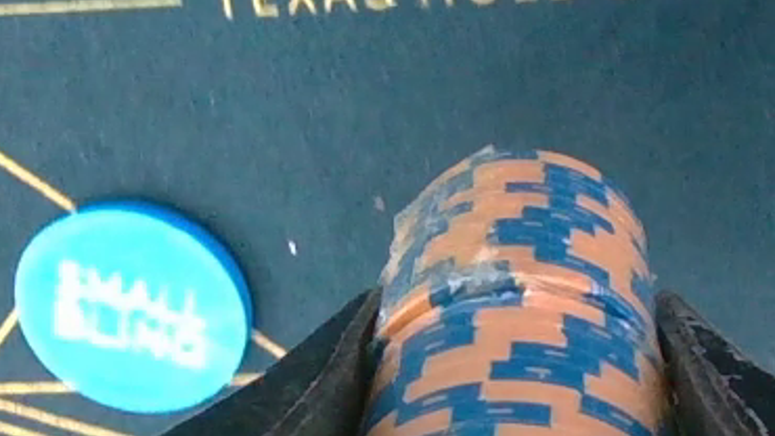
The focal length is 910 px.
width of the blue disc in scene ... 50 millimetres
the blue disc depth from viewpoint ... 191 millimetres
